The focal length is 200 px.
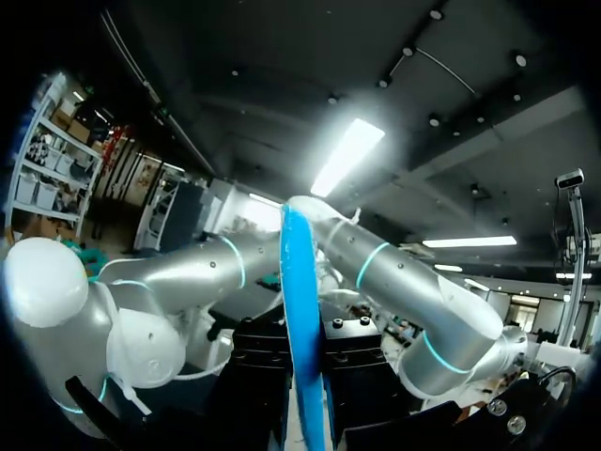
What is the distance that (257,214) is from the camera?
15.917 feet

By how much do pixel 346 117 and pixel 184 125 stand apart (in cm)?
292.3

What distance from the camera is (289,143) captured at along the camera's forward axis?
2980 mm

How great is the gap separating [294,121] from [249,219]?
2891mm

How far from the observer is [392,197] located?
130.13 inches

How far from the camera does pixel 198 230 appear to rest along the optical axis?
5.640 ft

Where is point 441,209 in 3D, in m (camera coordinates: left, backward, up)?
(-2.280, -2.769, 0.372)

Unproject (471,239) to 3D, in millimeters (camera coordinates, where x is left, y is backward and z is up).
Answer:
(-2889, -2574, -139)

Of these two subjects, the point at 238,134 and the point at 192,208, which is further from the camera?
the point at 238,134

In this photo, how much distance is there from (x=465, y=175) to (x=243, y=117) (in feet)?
11.33

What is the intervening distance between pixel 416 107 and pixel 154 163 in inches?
201.79

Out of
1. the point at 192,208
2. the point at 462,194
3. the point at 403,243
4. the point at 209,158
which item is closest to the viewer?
the point at 192,208

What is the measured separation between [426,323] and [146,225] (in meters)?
4.82

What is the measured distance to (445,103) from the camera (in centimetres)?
125.5

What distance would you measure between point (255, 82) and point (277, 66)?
44.6 centimetres

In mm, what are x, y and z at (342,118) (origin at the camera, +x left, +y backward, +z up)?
(-444, -2143, 1382)

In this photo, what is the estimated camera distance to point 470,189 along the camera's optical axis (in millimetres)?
2194

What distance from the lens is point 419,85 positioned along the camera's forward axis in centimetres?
124.4

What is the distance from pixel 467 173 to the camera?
1970 millimetres

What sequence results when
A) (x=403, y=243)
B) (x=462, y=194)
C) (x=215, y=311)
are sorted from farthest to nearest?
(x=403, y=243)
(x=462, y=194)
(x=215, y=311)

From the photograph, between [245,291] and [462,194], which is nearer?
[245,291]

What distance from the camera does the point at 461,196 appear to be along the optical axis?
2349 mm

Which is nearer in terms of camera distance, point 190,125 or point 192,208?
point 192,208
